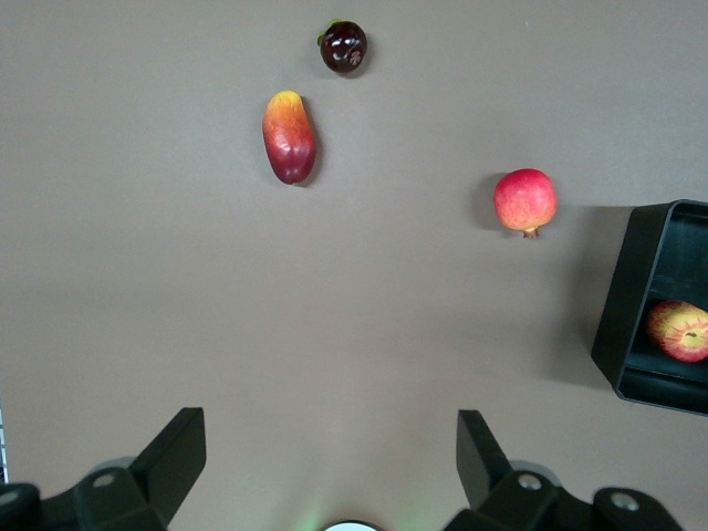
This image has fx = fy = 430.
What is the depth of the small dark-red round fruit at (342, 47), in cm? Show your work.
Actual size: about 6.0 cm
Edges: (328, 65), (359, 27)
Size in pixels = sqrt((359 - 328)^2 + (65 - 27)^2) = 49 px
Distance = focal length * actual size / size in pixels = 430 * 6.0 / 49 = 52.7 cm
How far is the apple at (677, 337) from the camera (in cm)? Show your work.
Actual size: about 7.2 cm
Edges: (677, 301), (677, 358)
Size in pixels = 358 - 301 = 57 px
Distance = focal length * actual size / size in pixels = 430 * 7.2 / 57 = 54.3 cm
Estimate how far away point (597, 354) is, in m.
0.581
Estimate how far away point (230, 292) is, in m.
0.665
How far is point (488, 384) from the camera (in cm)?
63.5
